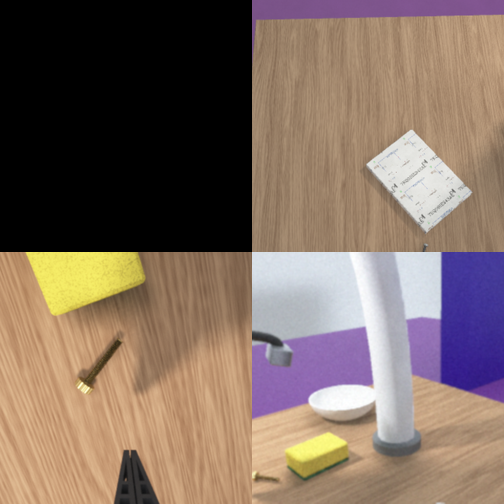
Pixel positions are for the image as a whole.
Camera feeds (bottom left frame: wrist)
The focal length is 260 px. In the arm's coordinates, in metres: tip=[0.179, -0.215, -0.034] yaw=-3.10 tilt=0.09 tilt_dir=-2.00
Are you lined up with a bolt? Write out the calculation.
Bolt: at (87, 381)
Spot straight below the gripper: (122, 417)
Offset right in the picture ≈ -0.027 m
Offset up in the picture ≈ 0.032 m
Picture right, in the arm's axes = (cos(yaw), sin(yaw)) = (cos(-3.10), sin(-3.10)) = (-0.999, -0.042)
Picture up, in the arm's axes = (-sin(yaw), cos(yaw)) = (0.042, -0.999)
Move = offset right × picture right + offset up × picture up = -0.027 × (-0.999, -0.042) + 0.032 × (0.042, -0.999) = (0.028, -0.031) m
Goal = tip + move = (0.179, -0.215) + (0.028, -0.031) = (0.207, -0.246) m
Distance to move = √(0.028² + (-0.031)²) = 0.042 m
Lined up (within 0.02 m)? 0.042 ≥ 0.02, so no
